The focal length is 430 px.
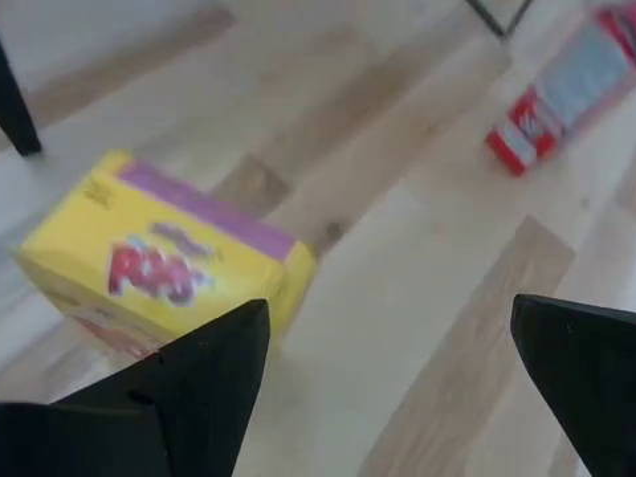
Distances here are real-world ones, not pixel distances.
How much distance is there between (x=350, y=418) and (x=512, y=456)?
0.312 ft

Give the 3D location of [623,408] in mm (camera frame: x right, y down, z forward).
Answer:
(49, 28, 65)

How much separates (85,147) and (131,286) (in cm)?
18.9

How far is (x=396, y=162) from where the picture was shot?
0.305 m

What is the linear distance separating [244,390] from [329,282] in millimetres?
166

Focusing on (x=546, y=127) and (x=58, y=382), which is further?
(x=546, y=127)

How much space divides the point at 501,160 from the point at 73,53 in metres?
0.310

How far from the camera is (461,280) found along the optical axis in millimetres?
273

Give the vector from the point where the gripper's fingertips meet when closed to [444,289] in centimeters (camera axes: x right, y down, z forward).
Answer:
(6.2, 1.2, 15.9)

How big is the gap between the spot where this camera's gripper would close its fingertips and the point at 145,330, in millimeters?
65

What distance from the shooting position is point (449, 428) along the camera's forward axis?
23.0 cm

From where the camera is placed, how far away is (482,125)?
340 millimetres

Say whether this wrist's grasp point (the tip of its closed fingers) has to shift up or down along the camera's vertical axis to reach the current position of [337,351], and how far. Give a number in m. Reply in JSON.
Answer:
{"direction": "down", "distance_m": 0.043}

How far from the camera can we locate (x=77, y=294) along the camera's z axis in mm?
115

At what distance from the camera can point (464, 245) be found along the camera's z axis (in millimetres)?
285

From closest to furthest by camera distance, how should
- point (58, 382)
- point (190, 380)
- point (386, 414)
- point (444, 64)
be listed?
point (190, 380), point (58, 382), point (386, 414), point (444, 64)

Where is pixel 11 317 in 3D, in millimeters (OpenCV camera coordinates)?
(-146, 38, 214)

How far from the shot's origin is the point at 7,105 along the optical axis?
0.231 m

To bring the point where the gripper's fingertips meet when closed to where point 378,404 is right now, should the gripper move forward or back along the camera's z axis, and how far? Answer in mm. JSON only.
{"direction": "forward", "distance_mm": 121}

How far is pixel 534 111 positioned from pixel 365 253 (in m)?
0.153

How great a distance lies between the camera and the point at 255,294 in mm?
113

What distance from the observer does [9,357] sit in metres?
0.207

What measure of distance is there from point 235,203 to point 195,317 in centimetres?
16.3

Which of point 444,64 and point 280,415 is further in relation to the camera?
point 444,64

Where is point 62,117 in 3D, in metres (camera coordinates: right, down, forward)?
(-0.152, -0.073, 0.268)

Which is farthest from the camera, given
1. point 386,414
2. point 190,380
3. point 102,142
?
point 102,142

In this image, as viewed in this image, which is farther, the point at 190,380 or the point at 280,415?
the point at 280,415
